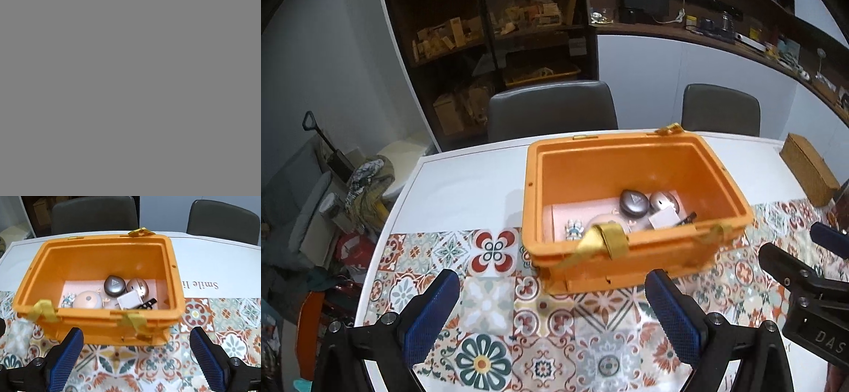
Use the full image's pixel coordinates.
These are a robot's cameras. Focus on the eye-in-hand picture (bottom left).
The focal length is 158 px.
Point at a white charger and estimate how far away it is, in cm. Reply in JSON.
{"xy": [130, 301], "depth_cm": 34.3}
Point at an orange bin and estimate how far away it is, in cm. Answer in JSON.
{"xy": [108, 323], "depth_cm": 23.4}
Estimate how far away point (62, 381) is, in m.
0.076
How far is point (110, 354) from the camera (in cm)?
31.4
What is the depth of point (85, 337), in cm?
32.0
